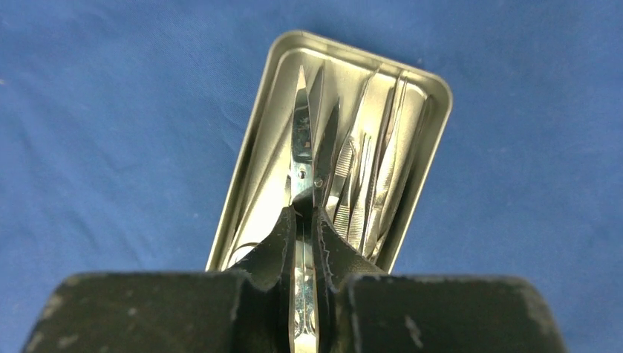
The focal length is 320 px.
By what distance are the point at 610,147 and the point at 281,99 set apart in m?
0.179

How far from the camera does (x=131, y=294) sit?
0.107ft

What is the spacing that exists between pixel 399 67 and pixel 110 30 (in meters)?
0.153

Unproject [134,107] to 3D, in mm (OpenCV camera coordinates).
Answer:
(-98, -38, 174)

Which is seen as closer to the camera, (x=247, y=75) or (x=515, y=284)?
(x=515, y=284)

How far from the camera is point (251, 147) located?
0.176 metres

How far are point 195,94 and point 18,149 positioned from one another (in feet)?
0.355

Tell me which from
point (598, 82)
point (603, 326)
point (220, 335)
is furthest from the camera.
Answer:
point (603, 326)

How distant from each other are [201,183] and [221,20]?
8.8cm

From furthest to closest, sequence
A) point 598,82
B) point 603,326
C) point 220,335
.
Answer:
point 603,326 → point 598,82 → point 220,335

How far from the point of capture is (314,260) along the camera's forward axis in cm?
8.7

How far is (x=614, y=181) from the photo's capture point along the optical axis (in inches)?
6.91

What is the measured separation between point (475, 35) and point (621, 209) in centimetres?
12.6

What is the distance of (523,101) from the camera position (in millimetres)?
170

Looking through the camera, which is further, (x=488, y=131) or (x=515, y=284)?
(x=488, y=131)

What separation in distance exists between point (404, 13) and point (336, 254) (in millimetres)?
136

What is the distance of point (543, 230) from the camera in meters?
0.180

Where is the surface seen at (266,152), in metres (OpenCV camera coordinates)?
(-0.025, -0.013, 0.177)

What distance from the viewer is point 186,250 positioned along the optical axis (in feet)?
0.613

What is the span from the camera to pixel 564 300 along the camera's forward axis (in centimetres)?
18.6

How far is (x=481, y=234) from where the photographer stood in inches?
7.12

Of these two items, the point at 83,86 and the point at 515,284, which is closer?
the point at 515,284

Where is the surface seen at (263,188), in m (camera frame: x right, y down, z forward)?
(-0.027, 0.007, 0.181)
